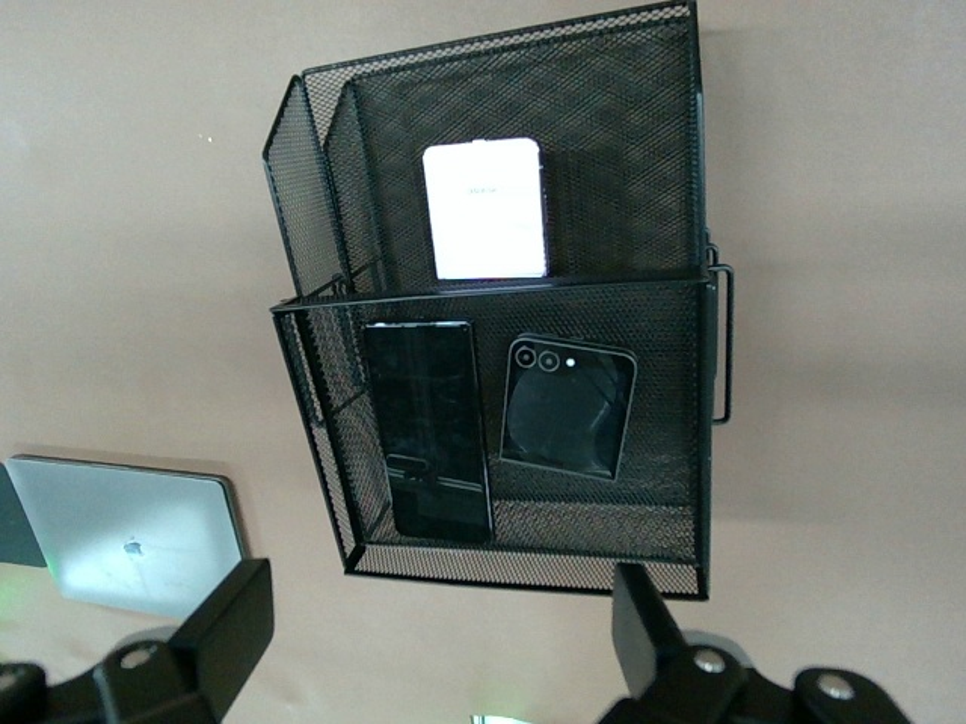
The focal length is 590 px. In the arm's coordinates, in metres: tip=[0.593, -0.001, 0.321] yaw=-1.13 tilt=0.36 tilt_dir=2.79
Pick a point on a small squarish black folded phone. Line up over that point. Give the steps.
Small squarish black folded phone: pixel (565, 404)
Going straight down, the gripper lands at: (545, 360)
Error right in the picture ≈ 0.012 m
Error up in the picture ≈ -0.027 m
Picture right, in the arm's axes = (cos(yaw), sin(yaw)) = (cos(-1.13), sin(-1.13)) = (0.427, -0.904)
Picture up, in the arm's axes = (-sin(yaw), cos(yaw)) = (0.904, 0.427)
Move = error right × picture right + error up × picture up = 0.012 × (0.427, -0.904) + (-0.027) × (0.904, 0.427) = (-0.019, -0.022) m
Goal = tip + move = (0.593, -0.001) + (-0.019, -0.022) = (0.574, -0.023) m
Distance to move = √((-0.019)² + (-0.022)²) = 0.029 m
Lined up before moving (within 0.02 m)? 0.029 ≥ 0.02, so no
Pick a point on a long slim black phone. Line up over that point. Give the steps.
Long slim black phone: pixel (429, 427)
Going straight down, the gripper lands at: (545, 360)
Error right in the picture ≈ -0.073 m
Error up in the picture ≈ -0.053 m
Picture right, in the arm's axes = (cos(yaw), sin(yaw)) = (cos(-1.13), sin(-1.13)) = (0.427, -0.904)
Picture up, in the arm's axes = (-sin(yaw), cos(yaw)) = (0.904, 0.427)
Move = error right × picture right + error up × picture up = -0.073 × (0.427, -0.904) + (-0.053) × (0.904, 0.427) = (-0.079, 0.043) m
Goal = tip + move = (0.593, -0.001) + (-0.079, 0.043) = (0.514, 0.042) m
Distance to move = √((-0.079)² + 0.043²) = 0.090 m
Lined up before moving (within 0.02 m)? 0.090 ≥ 0.02, so no
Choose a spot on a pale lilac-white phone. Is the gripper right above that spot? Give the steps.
Pale lilac-white phone: pixel (485, 208)
Going straight down, the gripper lands at: (545, 360)
Error right in the picture ≈ -0.047 m
Error up in the picture ≈ 0.076 m
Picture right, in the arm's axes = (cos(yaw), sin(yaw)) = (cos(-1.13), sin(-1.13)) = (0.427, -0.904)
Picture up, in the arm's axes = (-sin(yaw), cos(yaw)) = (0.904, 0.427)
Move = error right × picture right + error up × picture up = -0.047 × (0.427, -0.904) + 0.076 × (0.904, 0.427) = (0.049, 0.075) m
Goal = tip + move = (0.593, -0.001) + (0.049, 0.075) = (0.642, 0.074) m
Distance to move = √(0.049² + 0.075²) = 0.090 m
Lined up (within 0.02 m)? 0.090 ≥ 0.02, so no
